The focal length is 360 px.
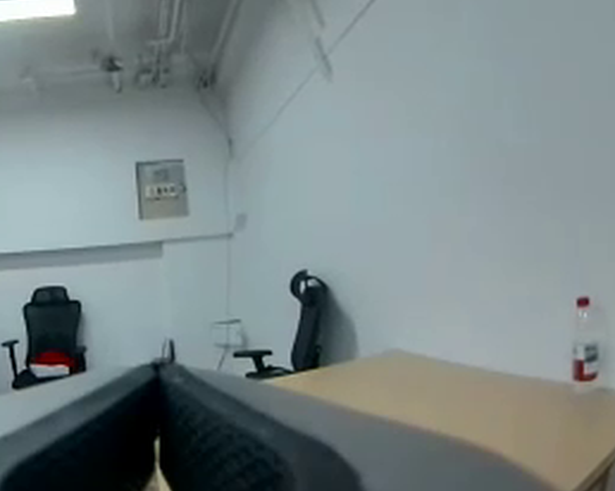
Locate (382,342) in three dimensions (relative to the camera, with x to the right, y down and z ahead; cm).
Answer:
(35.4, 44.1, 175.7)

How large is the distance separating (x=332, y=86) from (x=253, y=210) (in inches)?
59.23

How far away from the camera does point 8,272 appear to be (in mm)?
2559

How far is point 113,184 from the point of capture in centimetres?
302.1

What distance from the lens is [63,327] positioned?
8.716 ft

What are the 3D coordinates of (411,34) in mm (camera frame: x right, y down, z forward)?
(450, -785, 1320)

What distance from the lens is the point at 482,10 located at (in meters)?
1.041

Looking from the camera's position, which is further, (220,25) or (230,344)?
(230,344)

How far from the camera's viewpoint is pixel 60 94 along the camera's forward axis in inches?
110.13

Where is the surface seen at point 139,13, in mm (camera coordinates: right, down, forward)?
(-1300, -1992, 2416)

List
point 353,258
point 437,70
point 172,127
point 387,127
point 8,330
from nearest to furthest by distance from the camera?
point 437,70 < point 387,127 < point 353,258 < point 8,330 < point 172,127

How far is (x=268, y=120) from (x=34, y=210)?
7.578 ft

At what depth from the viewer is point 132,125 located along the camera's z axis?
314.2cm

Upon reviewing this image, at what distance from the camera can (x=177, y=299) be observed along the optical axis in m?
3.283

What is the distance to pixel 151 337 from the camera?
314.8 cm

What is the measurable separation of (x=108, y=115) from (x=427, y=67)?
303.6cm

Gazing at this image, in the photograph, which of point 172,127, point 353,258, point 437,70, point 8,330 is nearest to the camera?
point 437,70

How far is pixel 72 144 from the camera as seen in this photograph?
9.324 ft

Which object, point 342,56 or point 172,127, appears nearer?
point 342,56

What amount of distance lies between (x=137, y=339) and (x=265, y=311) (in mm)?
1247

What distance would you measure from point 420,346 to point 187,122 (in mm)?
3010

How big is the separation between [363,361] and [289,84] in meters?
1.690

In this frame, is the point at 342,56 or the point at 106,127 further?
the point at 106,127
